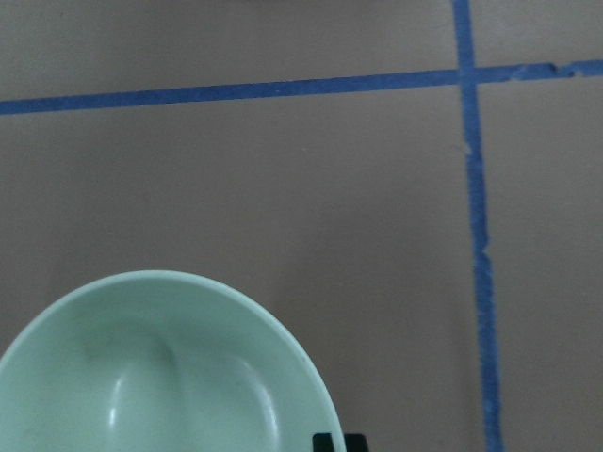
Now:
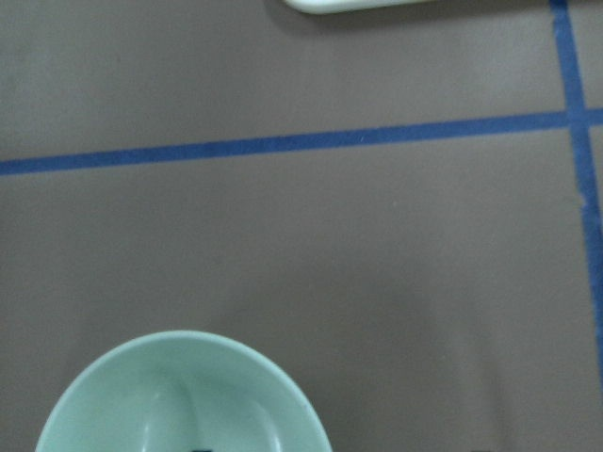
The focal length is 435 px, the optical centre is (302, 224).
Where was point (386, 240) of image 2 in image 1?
[294, 182]
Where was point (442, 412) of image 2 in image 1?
[332, 332]
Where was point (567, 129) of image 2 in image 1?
[458, 85]
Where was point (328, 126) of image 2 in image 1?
[248, 79]
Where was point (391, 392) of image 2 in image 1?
[290, 314]
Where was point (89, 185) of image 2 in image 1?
[31, 128]
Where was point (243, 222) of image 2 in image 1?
[168, 164]
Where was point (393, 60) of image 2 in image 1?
[309, 20]
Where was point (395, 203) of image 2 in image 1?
[303, 149]
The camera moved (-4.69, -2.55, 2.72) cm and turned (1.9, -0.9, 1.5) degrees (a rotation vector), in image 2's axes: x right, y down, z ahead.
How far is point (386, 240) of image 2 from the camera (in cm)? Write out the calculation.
Match in image 1: (294, 182)
Lens distortion: small
Without the rotation = (294, 182) rotated by (-1.9, 0.9, -1.5) degrees = (300, 197)
Shift in x = 300 − 386 = -86 px
Pixels from centre = 300 − 302 = -2 px
Depth = (focal length × move right − pixels from centre × move ahead) ÷ shift = (435 × (-4.69) − (-2) × 2.72) ÷ (-86) = (-2040.15 − (-5.44)) ÷ (-86) = -2034.71 ÷ (-86) = 23.7 cm
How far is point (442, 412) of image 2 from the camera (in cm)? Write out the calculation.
Match in image 1: (332, 332)
Lens distortion: small
Without the rotation = (332, 332) rotated by (-1.9, 0.9, -1.5) degrees = (342, 347)
Shift in x = 342 − 442 = -100 px
Pixels from centre = 342 − 302 = 40 px
Depth = (focal length × move right − pixels from centre × move ahead) ÷ shift = (435 × (-4.69) − 40 × 2.72) ÷ (-100) = (-2040.15 − 108.8) ÷ (-100) = -2148.95 ÷ (-100) = 21.5 cm
